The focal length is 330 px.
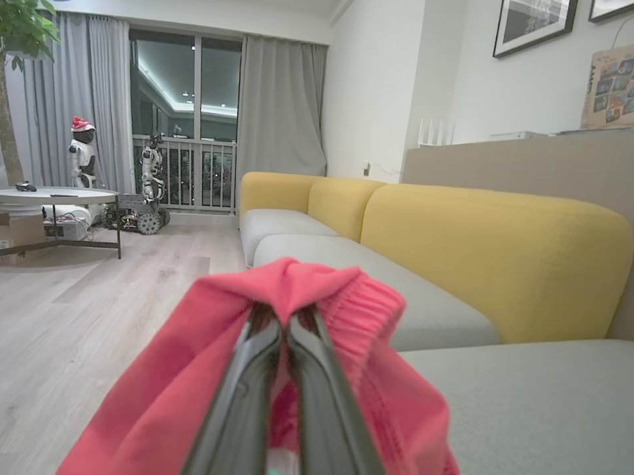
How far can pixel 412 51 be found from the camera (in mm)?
2155

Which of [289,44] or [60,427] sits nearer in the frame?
[60,427]

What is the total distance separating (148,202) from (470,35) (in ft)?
9.352

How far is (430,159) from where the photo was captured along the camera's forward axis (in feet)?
6.199

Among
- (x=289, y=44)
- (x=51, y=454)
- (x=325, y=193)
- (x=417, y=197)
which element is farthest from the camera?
(x=289, y=44)

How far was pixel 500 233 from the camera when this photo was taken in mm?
1020

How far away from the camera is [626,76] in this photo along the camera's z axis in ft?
3.881

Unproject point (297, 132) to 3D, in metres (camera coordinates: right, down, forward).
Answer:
(-0.218, -1.165, 3.686)

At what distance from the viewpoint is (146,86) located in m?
3.509

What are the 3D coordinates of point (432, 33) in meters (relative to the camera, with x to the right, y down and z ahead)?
(0.708, -1.261, 2.097)

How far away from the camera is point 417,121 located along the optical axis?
2162 millimetres

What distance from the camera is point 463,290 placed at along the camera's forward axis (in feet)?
3.713

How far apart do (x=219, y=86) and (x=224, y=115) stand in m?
0.332

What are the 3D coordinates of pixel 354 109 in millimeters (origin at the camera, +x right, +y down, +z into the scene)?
(333, -1128, 2970)

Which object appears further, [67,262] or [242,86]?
[242,86]

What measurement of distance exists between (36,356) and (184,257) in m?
1.357

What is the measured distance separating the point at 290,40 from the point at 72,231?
293.6 centimetres

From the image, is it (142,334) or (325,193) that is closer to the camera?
(142,334)

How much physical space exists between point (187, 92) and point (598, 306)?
3.982m

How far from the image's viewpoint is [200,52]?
3.622 m

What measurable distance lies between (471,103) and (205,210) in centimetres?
291.4

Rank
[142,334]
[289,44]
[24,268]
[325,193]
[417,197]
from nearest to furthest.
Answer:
[142,334]
[417,197]
[24,268]
[325,193]
[289,44]

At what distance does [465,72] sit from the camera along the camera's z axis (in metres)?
2.111
